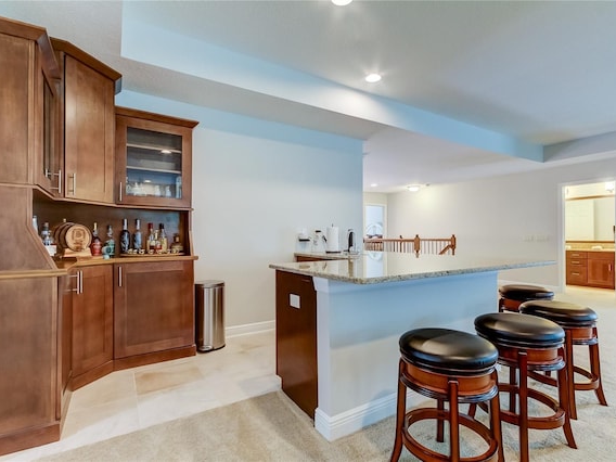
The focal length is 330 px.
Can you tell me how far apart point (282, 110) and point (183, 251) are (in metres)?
1.72

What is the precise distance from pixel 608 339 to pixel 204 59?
4.83 m

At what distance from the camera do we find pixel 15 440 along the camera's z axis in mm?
1758

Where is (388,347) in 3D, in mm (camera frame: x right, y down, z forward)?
(519, 747, 2065)

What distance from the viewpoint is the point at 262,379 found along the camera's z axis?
2.56 metres

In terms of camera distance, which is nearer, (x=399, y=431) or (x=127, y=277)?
(x=399, y=431)

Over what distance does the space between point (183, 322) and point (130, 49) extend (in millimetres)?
2264

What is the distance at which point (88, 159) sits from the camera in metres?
2.54

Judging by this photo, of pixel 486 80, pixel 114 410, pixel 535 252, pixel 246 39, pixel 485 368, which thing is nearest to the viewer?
pixel 485 368

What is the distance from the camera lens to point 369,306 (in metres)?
1.97

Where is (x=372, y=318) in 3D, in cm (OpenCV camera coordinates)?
(40, 54, 199)

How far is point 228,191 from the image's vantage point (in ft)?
12.0

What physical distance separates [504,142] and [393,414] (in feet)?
15.5

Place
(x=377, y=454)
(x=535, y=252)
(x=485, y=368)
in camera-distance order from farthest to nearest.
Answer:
(x=535, y=252) → (x=377, y=454) → (x=485, y=368)

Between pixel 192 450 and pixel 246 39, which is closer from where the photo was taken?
pixel 192 450

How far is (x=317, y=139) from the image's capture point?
4252 millimetres

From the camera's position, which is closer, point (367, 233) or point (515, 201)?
point (515, 201)

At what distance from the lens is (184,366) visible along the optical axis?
9.39 feet

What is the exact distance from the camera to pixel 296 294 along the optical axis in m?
2.11

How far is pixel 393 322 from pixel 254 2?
230 centimetres

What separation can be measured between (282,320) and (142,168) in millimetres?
1974

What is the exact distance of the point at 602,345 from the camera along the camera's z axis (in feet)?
10.5

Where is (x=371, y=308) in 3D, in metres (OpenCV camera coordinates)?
(0.39, 0.48, 1.98)
